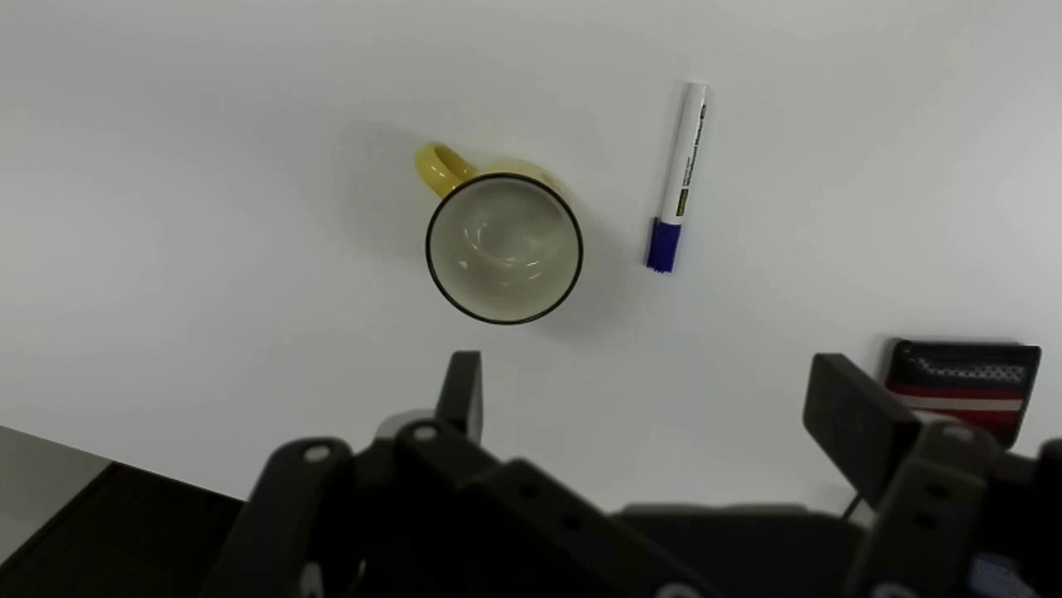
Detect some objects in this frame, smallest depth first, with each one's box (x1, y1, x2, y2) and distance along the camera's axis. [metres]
1. white and blue marker: [646, 83, 708, 272], 0.434 m
2. yellow mug: [415, 143, 583, 325], 0.448 m
3. black and red wallet: [884, 340, 1041, 448], 0.461 m

